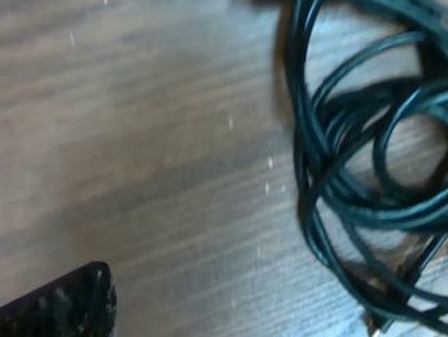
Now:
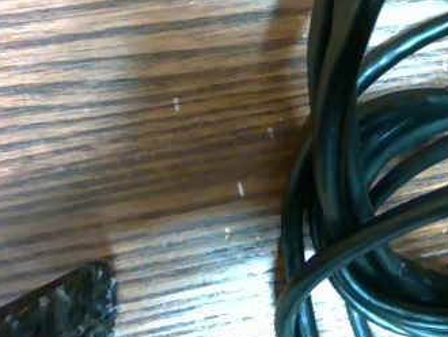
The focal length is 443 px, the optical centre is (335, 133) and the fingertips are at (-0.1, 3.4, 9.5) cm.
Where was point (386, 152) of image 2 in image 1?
[341, 127]
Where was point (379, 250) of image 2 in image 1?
[343, 175]
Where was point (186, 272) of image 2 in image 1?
[245, 214]
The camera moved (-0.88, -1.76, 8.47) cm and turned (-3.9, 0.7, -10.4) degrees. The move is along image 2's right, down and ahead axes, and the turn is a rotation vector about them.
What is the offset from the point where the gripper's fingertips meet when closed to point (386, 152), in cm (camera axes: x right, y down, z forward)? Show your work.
Same point in image 1: (341, 127)
Lens distortion: small
Without the rotation = (341, 127) rotated by (3.9, -0.7, 10.4) degrees = (339, 98)
Parallax in y = 98 − 152 = -54 px
Pixels from centre = 98 − 133 = -35 px
Depth = (focal length × move down − pixels from centre × move ahead) ÷ parallax = (443 × (-1.76) − (-35) × 8.47) ÷ (-54) = (-779.68 − (-296.45)) ÷ (-54) = -483.23 ÷ (-54) = 8.9 cm
Right of the camera = (x − centre x) × depth ÷ focal length = (386 − 335) × 8.9 ÷ 443 = 1.0 cm
Down from the camera = (y − centre y) × depth ÷ focal length = (152 − 133) × 8.9 ÷ 443 = 0.4 cm
Offset = (right, down, depth) − fingertips = (1.0, 0.4, 8.9) − (-0.1, 3.4, 9.5) = (1.1, -3.0, -0.6) cm
Would closing now pinch that exact spot? no
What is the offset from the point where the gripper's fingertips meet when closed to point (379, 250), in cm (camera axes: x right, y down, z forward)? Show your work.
Same point in image 1: (343, 175)
Lens distortion: small
Without the rotation = (343, 175) rotated by (3.9, -0.7, 10.4) degrees = (333, 145)
Parallax in y = 145 − 250 = -105 px
Pixels from centre = 145 − 133 = 12 px
Depth = (focal length × move down − pixels from centre × move ahead) ÷ parallax = (443 × (-1.76) − 12 × 8.47) ÷ (-105) = (-779.68 − 101.64) ÷ (-105) = -881.32 ÷ (-105) = 8.4 cm
Right of the camera = (x − centre x) × depth ÷ focal length = (379 − 335) × 8.4 ÷ 443 = 0.8 cm
Down from the camera = (y − centre y) × depth ÷ focal length = (250 − 133) × 8.4 ÷ 443 = 2.2 cm
Offset = (right, down, depth) − fingertips = (0.8, 2.2, 8.4) − (-0.1, 3.4, 9.5) = (0.9, -1.2, -1.1) cm
Would closing now pinch that exact spot? maybe
